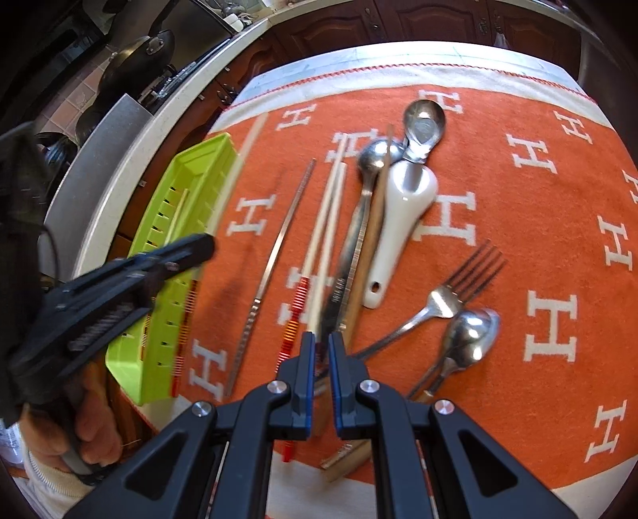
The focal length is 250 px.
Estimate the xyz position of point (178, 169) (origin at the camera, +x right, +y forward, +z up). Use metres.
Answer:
(-0.199, 0.278, 0.149)

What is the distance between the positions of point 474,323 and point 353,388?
86 millimetres

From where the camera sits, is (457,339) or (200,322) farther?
(200,322)

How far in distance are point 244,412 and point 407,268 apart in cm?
12.8

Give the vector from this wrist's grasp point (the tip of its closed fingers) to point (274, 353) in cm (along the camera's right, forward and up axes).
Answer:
(-3.4, 4.1, -2.1)

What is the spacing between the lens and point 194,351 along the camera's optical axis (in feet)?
0.66

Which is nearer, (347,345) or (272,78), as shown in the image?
(347,345)

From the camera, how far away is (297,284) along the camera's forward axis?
18.0 centimetres

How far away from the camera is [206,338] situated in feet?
0.66

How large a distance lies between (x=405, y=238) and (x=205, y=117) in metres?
0.50

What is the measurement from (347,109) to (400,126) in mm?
72

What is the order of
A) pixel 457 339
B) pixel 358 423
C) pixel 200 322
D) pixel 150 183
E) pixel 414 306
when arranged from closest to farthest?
1. pixel 358 423
2. pixel 457 339
3. pixel 414 306
4. pixel 200 322
5. pixel 150 183

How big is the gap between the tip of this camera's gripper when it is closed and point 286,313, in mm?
54

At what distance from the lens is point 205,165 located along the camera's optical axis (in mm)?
281

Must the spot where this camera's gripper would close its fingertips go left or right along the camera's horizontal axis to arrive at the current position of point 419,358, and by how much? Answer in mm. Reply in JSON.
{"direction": "right", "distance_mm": 58}

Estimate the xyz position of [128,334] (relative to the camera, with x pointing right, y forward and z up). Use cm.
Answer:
(-24.1, 23.2, -7.4)

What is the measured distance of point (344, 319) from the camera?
15.1cm

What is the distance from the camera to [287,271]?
18.8 centimetres

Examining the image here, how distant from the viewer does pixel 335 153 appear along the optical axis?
210mm

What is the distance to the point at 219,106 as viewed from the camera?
0.43 metres

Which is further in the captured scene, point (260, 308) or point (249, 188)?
point (249, 188)

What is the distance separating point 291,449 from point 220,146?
0.928 ft

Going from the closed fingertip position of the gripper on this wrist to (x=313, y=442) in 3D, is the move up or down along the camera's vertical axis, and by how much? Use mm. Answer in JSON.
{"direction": "down", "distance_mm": 76}

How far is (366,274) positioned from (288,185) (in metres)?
0.12

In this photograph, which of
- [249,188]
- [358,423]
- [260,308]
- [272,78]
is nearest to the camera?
[358,423]

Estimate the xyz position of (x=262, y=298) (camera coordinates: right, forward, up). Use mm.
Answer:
(-45, 188, -18)

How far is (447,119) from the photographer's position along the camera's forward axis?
17.5cm
